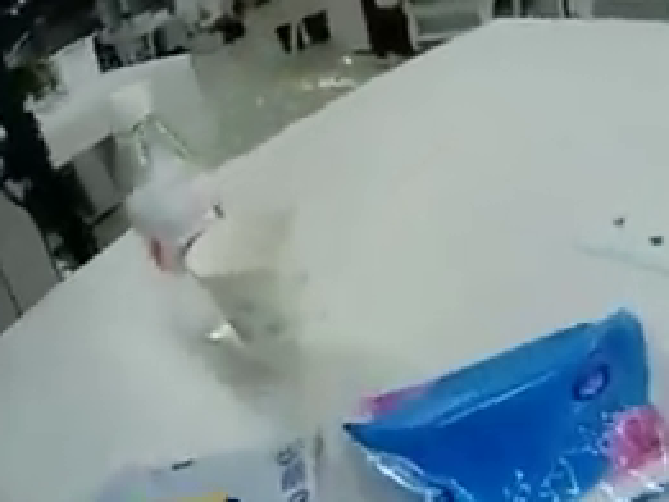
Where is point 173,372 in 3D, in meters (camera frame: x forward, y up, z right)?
(0.362, -0.082, -0.115)

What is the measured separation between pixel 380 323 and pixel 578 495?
16.8 cm

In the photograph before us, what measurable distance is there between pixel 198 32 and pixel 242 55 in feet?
1.838

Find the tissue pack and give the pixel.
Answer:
[524, 439]

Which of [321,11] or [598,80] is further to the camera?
[321,11]

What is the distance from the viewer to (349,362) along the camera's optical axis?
313 millimetres

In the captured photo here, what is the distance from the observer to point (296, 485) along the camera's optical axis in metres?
0.230

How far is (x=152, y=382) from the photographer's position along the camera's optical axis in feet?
1.183

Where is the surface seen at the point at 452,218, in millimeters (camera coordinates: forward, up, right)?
(405, 25, 89)

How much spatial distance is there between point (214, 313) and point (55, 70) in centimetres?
274.0

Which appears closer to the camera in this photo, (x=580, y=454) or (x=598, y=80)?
(x=580, y=454)

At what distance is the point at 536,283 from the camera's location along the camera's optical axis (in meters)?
0.315

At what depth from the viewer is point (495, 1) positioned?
7.979 ft

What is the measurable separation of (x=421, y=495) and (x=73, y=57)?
2991 millimetres

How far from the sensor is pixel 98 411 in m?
0.356

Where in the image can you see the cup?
(249,283)

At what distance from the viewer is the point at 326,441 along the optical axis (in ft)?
0.886

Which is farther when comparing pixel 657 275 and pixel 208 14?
pixel 208 14

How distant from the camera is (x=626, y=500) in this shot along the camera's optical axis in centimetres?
18.3
